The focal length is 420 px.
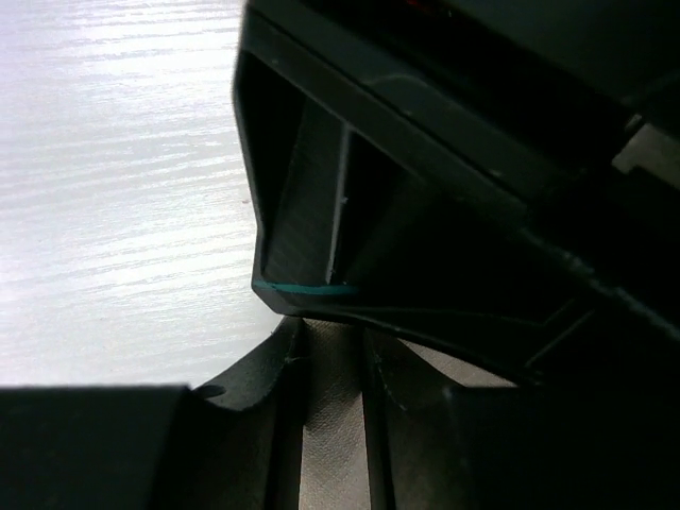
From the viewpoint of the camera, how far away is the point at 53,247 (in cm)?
14.3

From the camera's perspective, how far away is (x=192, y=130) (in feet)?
0.45

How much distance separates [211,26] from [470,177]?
0.12m

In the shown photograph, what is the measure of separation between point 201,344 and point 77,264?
52mm

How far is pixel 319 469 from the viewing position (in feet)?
0.49

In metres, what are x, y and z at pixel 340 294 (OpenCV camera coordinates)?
(0.001, 0.009, 0.092)

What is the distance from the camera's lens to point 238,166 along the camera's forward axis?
14.0 centimetres

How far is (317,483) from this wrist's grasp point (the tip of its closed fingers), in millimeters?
65

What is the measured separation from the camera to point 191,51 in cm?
13.1

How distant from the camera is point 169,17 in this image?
5.04 inches

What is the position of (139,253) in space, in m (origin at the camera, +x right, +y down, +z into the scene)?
(-0.070, -0.001, 0.145)

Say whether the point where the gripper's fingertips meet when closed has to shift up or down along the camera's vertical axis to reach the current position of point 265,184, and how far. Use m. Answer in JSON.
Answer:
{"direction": "up", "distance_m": 0.036}

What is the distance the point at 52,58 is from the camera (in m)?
0.13

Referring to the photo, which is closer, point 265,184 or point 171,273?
point 265,184

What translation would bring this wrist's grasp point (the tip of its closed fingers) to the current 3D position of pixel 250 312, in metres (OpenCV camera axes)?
(-0.030, 0.000, 0.003)

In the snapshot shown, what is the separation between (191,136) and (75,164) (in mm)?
40

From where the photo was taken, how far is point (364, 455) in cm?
14.8

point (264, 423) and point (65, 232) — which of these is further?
point (65, 232)

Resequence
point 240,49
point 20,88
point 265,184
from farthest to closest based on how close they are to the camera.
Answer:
point 20,88, point 265,184, point 240,49

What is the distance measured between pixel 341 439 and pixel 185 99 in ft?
0.41

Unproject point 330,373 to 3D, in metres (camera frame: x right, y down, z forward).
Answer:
(-0.002, 0.038, 0.133)

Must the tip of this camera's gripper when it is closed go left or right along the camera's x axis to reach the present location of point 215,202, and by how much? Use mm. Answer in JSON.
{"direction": "left", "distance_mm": 40}

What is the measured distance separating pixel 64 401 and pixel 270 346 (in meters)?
0.07

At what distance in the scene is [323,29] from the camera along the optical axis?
51 mm

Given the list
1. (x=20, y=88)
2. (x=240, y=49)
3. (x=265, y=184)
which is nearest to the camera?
(x=240, y=49)
